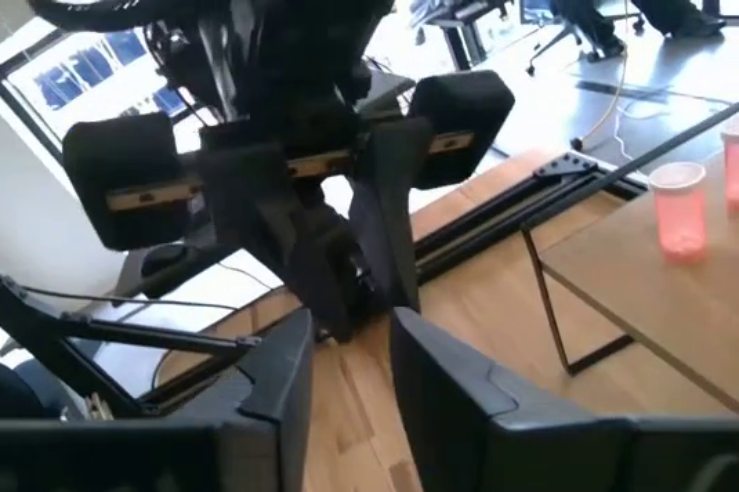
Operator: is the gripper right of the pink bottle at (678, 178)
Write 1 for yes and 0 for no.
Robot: 0
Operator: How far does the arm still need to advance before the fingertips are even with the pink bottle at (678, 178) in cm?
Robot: 16.6 centimeters
